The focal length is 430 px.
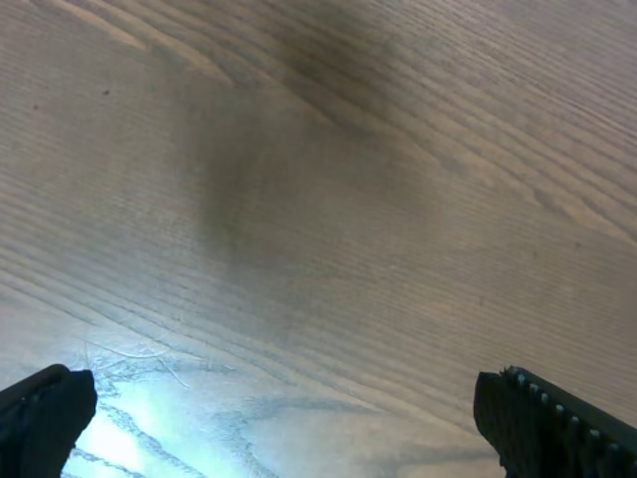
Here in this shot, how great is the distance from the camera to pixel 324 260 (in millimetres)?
301

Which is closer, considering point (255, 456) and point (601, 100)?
point (255, 456)

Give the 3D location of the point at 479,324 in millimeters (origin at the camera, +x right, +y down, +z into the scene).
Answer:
(118, 63, 326)

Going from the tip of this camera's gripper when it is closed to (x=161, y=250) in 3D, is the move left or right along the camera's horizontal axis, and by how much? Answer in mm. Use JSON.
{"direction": "left", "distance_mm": 95}

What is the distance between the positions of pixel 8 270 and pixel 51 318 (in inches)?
1.55

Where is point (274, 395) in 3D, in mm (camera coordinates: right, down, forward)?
(-30, 104, 286)

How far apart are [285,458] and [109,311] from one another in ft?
0.497

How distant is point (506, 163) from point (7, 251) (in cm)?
35.4

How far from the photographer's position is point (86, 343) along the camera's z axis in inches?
10.24

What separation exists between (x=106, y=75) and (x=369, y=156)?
0.188 m

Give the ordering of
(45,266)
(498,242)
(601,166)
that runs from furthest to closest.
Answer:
1. (601,166)
2. (498,242)
3. (45,266)

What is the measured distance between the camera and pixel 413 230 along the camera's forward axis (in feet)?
1.045

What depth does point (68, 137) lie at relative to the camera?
0.266 m

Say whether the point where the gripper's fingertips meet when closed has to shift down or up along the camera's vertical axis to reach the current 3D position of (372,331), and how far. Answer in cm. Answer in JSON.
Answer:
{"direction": "down", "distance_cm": 3.1}

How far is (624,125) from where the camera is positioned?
36.9 cm

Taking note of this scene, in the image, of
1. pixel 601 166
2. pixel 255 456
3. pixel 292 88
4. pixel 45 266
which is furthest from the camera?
pixel 601 166

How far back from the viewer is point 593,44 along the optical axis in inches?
14.45

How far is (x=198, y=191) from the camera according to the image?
28.4 centimetres

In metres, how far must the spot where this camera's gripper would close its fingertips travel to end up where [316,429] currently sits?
0.219

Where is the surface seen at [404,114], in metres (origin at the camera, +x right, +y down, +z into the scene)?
(0.062, -0.092, 0.323)

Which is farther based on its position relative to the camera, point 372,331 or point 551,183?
point 551,183

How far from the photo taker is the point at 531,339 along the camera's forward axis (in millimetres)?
335

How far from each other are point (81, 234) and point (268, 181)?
126 mm

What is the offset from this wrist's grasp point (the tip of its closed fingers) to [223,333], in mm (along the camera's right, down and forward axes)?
(-55, 29, 186)

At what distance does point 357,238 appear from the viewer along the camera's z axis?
0.308 meters

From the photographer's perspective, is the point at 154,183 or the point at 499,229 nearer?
the point at 154,183

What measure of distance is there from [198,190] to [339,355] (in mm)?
148
